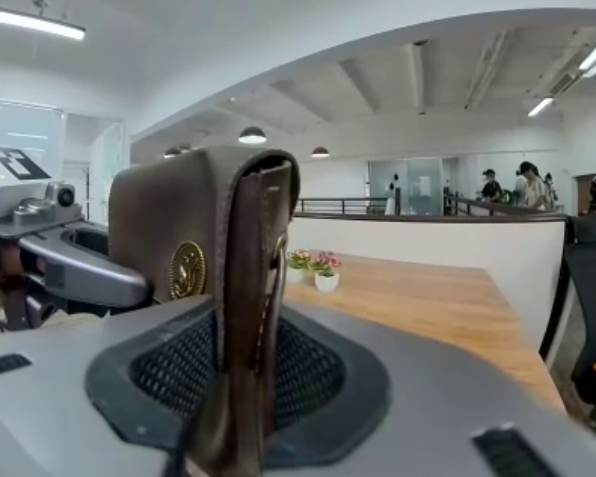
Weighing pixel [110, 58] against pixel [426, 255] for camera distance, the nearer is pixel [426, 255].
From where the picture was taken, pixel [68, 204] is about 0.15 m away.
From the lens, pixel [326, 299] is about 0.87 m away.
Relative to the camera, pixel [445, 129] sits at a depth of 5.62 m.
Seen from the camera, pixel [89, 73] lies at a depth of 1.87 m.
